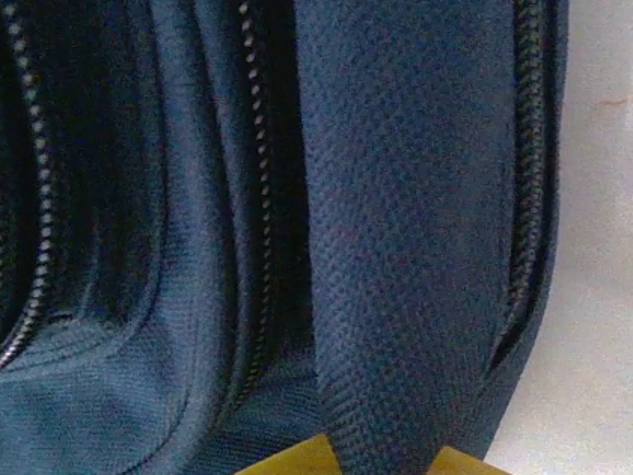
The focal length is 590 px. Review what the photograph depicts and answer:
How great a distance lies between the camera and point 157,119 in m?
0.102

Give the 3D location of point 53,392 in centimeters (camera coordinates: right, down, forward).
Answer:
(-5.9, 3.5, 13.8)

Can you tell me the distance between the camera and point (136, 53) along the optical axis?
99 mm

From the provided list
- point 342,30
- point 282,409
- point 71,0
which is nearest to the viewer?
point 342,30

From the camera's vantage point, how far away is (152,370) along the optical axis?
0.121m

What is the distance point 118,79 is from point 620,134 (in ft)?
0.300

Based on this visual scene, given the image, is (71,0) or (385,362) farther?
(71,0)

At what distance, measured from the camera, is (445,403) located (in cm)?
7.5

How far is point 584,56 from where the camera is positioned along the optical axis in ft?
0.366

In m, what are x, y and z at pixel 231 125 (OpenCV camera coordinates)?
(-0.013, -0.018, 0.095)

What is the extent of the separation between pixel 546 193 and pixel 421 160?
49 millimetres

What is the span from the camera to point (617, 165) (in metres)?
0.110

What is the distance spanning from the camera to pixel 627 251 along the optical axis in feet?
0.362

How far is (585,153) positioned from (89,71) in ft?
0.299

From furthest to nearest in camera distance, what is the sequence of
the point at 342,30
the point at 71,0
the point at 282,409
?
the point at 282,409 → the point at 71,0 → the point at 342,30

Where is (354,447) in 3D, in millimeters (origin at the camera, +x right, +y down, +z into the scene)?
(5, 26, 72)

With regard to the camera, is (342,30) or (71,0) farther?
(71,0)

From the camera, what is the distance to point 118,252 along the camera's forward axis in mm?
110

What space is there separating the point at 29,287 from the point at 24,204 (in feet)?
0.048

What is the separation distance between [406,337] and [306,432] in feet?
0.222

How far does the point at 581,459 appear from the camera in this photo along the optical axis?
11.9 centimetres

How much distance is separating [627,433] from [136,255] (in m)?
0.102

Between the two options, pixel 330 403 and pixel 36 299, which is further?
pixel 36 299
